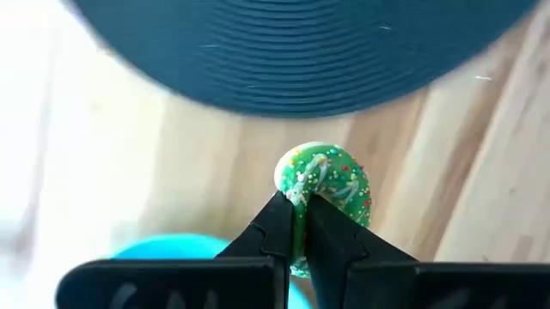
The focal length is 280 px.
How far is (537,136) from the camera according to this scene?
18.4cm

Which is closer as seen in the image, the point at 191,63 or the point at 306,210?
the point at 306,210

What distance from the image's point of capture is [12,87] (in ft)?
0.710

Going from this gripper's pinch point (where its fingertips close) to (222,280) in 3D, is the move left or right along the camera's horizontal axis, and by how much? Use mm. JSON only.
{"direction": "left", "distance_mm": 17}

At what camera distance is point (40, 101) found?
0.707 feet

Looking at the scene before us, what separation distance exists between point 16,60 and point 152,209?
0.155m

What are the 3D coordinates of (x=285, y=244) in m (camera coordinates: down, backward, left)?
(0.020, -0.065, -0.002)

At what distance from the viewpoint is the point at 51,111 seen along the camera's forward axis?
0.216 metres

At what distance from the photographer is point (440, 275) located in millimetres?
35

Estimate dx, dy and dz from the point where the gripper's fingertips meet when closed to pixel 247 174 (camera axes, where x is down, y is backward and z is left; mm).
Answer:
(-6, -98, 32)

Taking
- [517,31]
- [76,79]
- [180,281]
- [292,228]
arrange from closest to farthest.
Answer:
[180,281] → [292,228] → [517,31] → [76,79]

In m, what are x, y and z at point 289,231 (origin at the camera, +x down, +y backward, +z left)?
(0.019, -0.071, -0.003)

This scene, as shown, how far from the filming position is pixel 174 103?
8.06 inches

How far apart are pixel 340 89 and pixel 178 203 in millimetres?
148

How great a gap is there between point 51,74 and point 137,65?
7.2 cm

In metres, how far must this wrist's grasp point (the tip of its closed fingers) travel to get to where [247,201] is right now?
0.107

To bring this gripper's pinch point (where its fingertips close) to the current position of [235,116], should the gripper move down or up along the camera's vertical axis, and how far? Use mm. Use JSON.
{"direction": "up", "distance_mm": 48}

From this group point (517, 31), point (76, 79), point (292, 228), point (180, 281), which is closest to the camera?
point (180, 281)

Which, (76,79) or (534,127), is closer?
(534,127)

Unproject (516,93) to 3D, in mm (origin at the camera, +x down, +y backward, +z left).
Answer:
(-42, -182, -158)

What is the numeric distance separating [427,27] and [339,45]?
2.26 inches

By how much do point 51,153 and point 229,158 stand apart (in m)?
0.146

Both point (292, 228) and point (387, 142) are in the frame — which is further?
point (387, 142)

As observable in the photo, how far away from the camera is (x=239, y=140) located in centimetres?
20.4

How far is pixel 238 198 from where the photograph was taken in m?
0.211

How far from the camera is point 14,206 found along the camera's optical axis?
0.231 meters

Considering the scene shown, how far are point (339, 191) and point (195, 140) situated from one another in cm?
13.7
